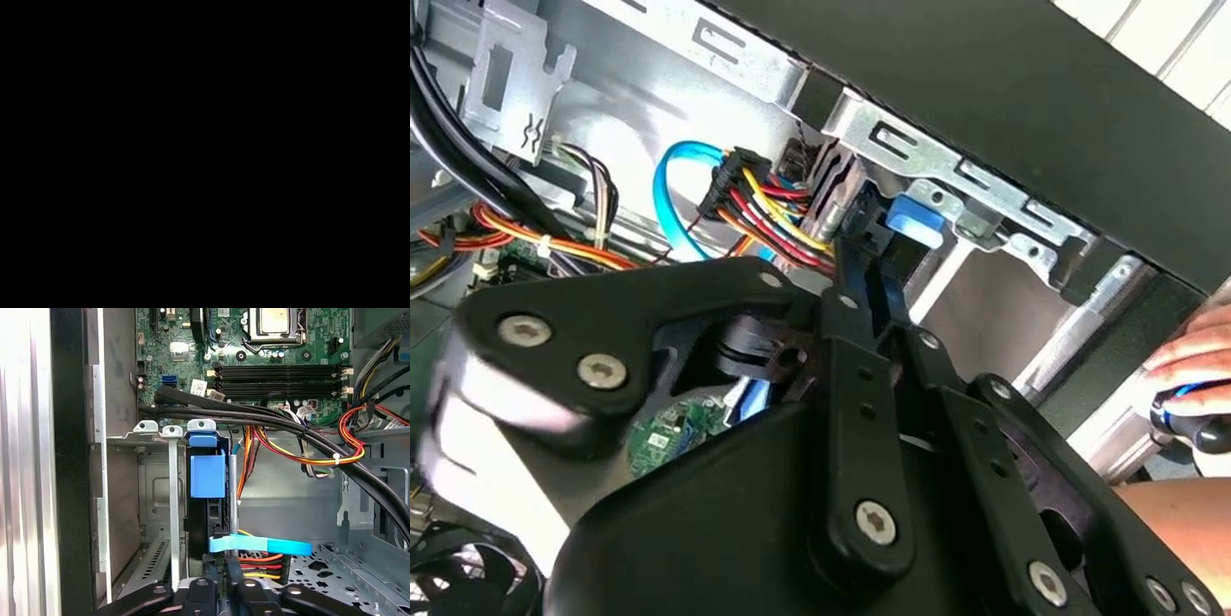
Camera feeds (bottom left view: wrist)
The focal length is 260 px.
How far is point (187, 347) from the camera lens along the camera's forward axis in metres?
0.294

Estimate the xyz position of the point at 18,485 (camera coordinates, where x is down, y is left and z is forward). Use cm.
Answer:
(2.9, 23.5, 31.9)

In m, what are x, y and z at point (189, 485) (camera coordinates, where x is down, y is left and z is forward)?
(0.014, 0.009, 0.159)

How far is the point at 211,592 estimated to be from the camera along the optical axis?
0.340ft

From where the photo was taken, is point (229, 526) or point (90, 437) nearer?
point (90, 437)

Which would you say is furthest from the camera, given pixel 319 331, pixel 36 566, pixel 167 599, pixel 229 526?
pixel 36 566

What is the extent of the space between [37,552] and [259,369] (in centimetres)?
35.5

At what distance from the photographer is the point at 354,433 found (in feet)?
0.913

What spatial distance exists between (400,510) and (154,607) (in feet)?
0.627

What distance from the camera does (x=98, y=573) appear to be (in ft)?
0.489

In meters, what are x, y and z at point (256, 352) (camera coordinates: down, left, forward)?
(-0.126, -0.059, 0.292)

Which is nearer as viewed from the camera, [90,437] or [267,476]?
[90,437]

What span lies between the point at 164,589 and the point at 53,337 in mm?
142

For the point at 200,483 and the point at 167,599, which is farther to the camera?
the point at 200,483

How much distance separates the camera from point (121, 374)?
0.245 meters

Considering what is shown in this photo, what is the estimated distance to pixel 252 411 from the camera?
0.764 feet

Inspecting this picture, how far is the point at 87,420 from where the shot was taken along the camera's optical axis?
14.1 cm

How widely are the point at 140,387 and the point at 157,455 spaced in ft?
0.265

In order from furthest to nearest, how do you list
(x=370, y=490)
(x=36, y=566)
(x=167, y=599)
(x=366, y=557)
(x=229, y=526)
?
1. (x=36, y=566)
2. (x=366, y=557)
3. (x=370, y=490)
4. (x=229, y=526)
5. (x=167, y=599)

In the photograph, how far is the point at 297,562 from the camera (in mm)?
277

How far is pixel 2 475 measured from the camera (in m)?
0.319

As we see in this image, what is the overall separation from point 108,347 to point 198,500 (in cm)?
15.1

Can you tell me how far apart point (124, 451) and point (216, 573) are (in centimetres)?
15.6
